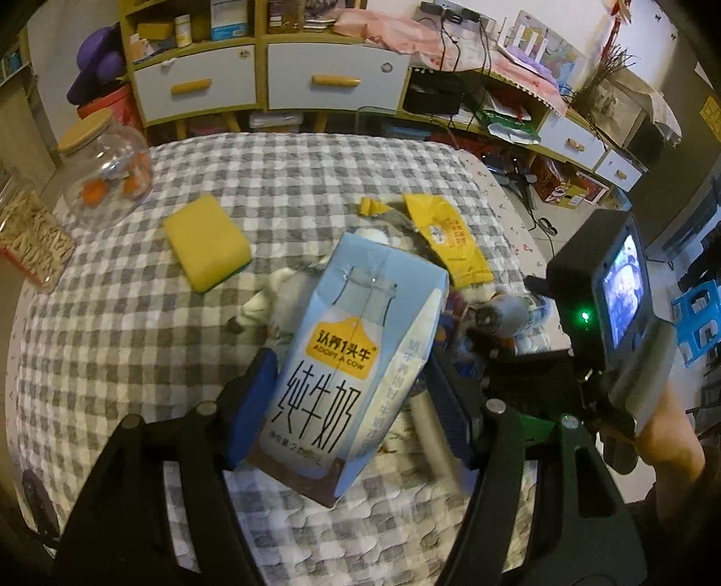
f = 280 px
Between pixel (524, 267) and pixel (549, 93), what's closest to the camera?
Pixel (524, 267)
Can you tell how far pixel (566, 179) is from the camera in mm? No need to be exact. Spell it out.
Eight hundred twenty-nine millimetres
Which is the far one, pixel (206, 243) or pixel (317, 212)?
Pixel (317, 212)
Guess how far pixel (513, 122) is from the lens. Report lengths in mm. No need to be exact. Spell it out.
Six hundred ninety-eight millimetres
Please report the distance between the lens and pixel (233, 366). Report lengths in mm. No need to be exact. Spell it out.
One hundred ninety-four millimetres
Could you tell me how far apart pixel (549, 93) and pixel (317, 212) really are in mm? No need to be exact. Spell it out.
Nine hundred fifty-seven millimetres
